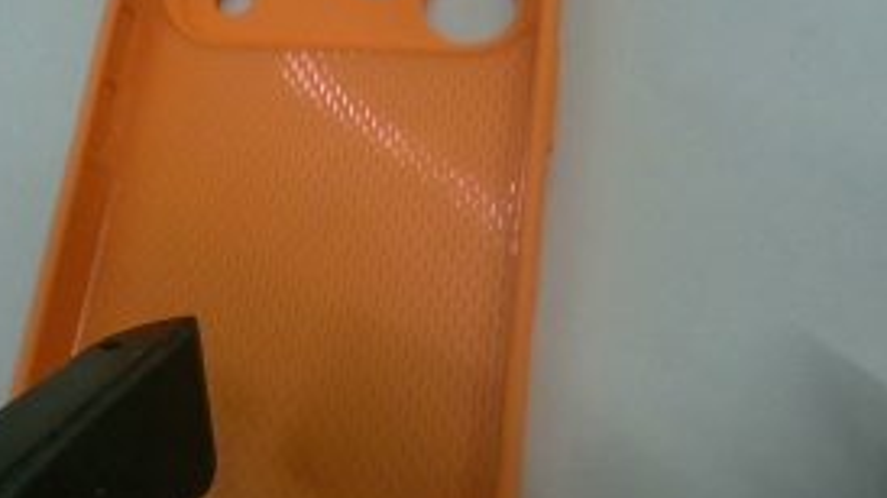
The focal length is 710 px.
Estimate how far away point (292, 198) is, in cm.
11.9
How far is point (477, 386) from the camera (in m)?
0.109
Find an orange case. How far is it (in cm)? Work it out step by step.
Position in the image: (299, 202)
Edges: (38, 280), (528, 323)
Span in the image = √((528 - 38)² + (323 - 280)²) = 492 px
True span ≈ 7.8 cm
Depth = focal length · true span / span in the image = 710 · 7.8 / 492 = 11.3 cm
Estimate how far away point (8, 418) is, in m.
0.066
